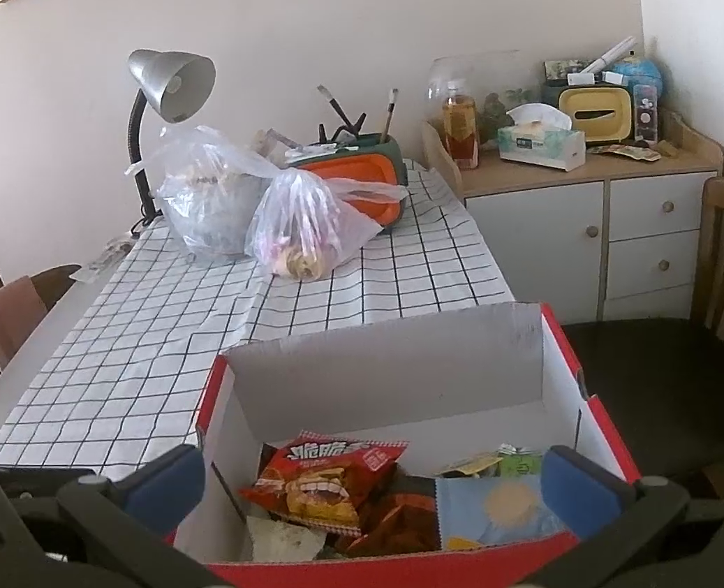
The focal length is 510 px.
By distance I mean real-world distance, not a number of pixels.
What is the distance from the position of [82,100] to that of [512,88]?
1019 millimetres

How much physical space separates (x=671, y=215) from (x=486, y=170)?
15.83 inches

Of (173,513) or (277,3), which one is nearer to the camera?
(173,513)

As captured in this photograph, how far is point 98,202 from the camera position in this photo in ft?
3.938

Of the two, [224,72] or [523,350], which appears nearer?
[523,350]

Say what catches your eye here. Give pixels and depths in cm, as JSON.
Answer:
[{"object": "red packet", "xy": [327, 475], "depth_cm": 33.3}, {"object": "box", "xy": [387, 573], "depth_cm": 23.5}]

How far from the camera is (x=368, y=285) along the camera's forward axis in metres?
0.710

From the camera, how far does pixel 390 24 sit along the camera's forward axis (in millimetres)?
1059

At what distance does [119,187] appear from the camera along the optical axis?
1187 mm

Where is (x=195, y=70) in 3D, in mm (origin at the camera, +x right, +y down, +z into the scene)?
(-302, -411, 854)

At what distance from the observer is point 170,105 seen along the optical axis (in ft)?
2.818

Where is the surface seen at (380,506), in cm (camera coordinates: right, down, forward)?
(1.2, 14.4, 33.3)

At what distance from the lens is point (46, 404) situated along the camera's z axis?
1.950 ft

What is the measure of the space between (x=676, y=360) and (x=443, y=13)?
899mm

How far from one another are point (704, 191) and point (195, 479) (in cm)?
110.9

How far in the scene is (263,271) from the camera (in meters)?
0.809

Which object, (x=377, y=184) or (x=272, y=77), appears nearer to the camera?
(x=377, y=184)

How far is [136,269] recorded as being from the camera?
36.84 inches
